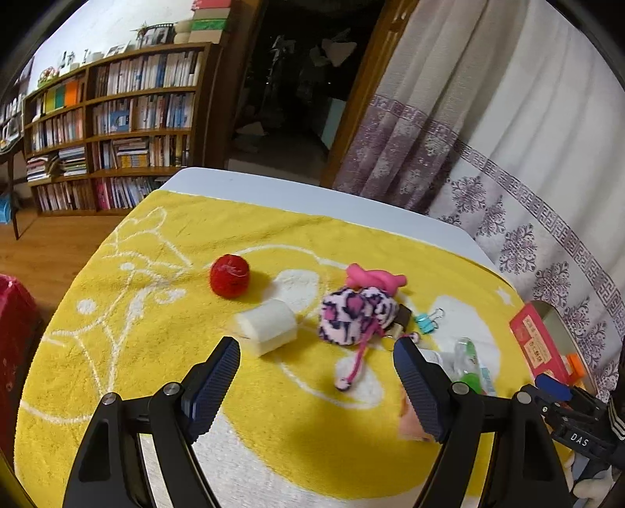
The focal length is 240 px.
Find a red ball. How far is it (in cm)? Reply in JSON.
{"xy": [229, 277], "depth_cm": 20.2}
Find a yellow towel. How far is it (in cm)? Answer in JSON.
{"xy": [140, 314], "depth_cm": 17.6}
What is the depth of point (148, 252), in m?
0.230
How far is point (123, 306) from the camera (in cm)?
17.3
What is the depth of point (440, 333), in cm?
26.5
